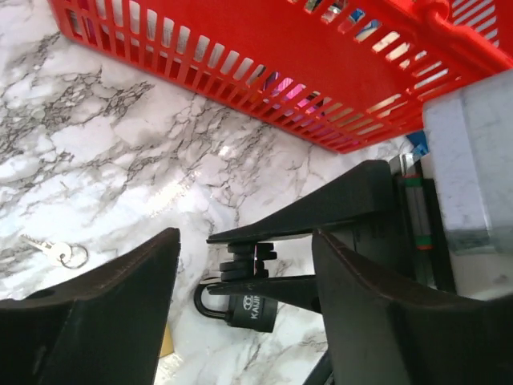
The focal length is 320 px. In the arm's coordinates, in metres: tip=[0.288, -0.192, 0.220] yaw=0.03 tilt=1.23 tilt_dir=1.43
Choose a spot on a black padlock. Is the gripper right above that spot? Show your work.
Black padlock: pixel (250, 312)
Where the gripper would land: (172, 270)
Offset right in the image ≈ 0.079 m
Offset up in the image ≈ -0.041 m
Image right, in the arm's axes = (cos(yaw), sin(yaw)) = (cos(0.03), sin(0.03)) = (1.000, 0.030)
Image up, in the arm's axes = (-sin(yaw), cos(yaw)) = (-0.030, 1.000)
Move = offset right × image right + offset up × image up = 0.079 × (1.000, 0.030) + (-0.041) × (-0.030, 1.000) = (0.080, -0.039) m
New position = tip + move = (0.288, -0.192) + (0.080, -0.039) = (0.368, -0.231) m
Length of the move = √(0.080² + (-0.039)²) = 0.089 m
Lined up (within 0.02 m)? 0.089 ≥ 0.02, so no
